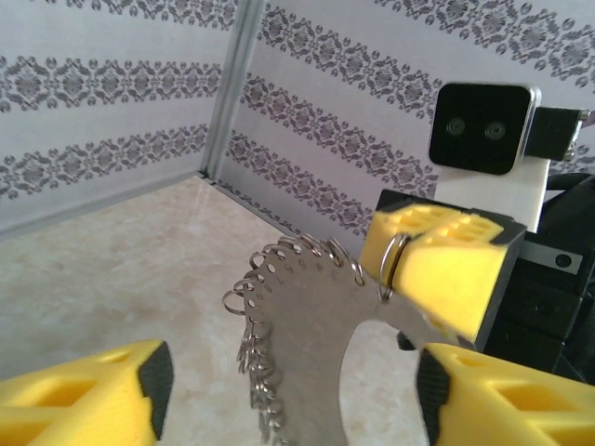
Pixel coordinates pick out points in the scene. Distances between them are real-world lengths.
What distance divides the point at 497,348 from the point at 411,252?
0.086 m

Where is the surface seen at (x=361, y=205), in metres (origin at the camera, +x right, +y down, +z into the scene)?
(0.143, -0.041, 0.750)

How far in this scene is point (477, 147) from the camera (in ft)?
0.577

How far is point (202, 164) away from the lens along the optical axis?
883 millimetres

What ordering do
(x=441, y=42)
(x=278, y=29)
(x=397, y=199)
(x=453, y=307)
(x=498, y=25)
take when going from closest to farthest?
(x=453, y=307) < (x=397, y=199) < (x=498, y=25) < (x=441, y=42) < (x=278, y=29)

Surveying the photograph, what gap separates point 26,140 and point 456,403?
60.8 cm

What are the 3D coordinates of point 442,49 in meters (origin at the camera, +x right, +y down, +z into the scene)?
(0.245, -0.285, 0.586)

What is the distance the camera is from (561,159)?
0.165 meters

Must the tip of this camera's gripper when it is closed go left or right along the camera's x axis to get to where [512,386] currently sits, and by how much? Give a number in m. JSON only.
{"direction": "right", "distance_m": 0.043}

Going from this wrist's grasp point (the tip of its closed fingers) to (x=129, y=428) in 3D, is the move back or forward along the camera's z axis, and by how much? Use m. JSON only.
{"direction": "back", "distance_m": 0.020}

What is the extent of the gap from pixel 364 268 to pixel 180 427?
1.201 feet

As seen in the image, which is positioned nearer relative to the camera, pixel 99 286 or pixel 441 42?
pixel 99 286

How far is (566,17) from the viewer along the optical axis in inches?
19.75

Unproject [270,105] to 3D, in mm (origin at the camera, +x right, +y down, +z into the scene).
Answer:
(-45, -256, 775)

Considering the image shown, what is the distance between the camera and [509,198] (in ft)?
0.590

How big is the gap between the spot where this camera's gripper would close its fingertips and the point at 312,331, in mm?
35

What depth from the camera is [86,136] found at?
57.9cm

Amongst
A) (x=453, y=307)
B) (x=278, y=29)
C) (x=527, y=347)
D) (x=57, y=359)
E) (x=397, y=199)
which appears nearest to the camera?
(x=453, y=307)

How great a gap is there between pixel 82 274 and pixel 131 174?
0.855ft

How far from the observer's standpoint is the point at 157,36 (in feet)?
1.933

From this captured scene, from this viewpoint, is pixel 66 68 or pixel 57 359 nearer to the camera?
pixel 57 359

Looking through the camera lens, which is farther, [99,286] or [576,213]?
[99,286]

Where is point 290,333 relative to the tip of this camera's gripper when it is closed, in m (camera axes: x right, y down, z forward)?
(-0.001, 0.004, 0.037)

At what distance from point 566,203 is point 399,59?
48.5 centimetres

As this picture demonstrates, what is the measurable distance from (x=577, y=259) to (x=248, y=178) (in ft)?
2.478

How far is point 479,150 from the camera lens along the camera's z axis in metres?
0.176

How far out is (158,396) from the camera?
0.288ft
